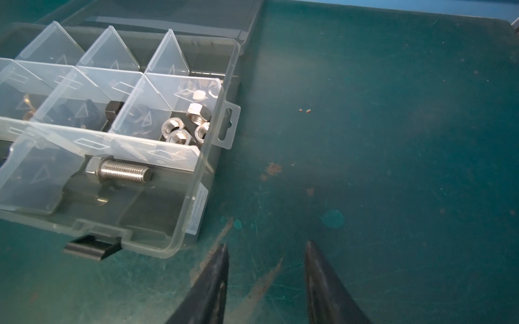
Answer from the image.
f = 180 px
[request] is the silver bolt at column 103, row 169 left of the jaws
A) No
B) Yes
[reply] B) Yes
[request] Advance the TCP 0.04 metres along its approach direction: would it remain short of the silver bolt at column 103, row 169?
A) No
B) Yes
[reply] B) Yes
